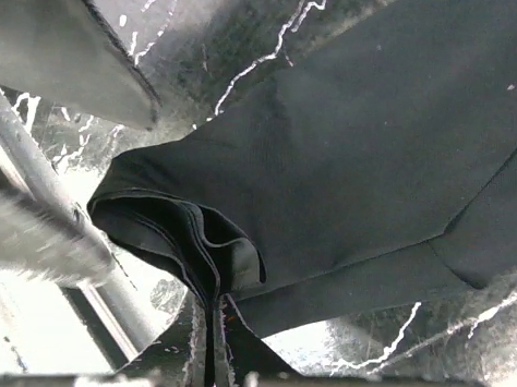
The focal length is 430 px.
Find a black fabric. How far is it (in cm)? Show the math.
Position in the image: (384, 176)
Edges: (305, 61), (437, 296)
Span in the image = sqrt((437 - 305)^2 + (296 - 61)^2) = 270 px
Actual span ≈ 9.2 cm
Distance = focal length * actual span / span in the image = 430 * 9.2 / 270 = 14.7 cm
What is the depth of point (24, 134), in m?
0.248
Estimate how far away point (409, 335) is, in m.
0.151
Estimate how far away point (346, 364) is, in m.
0.164
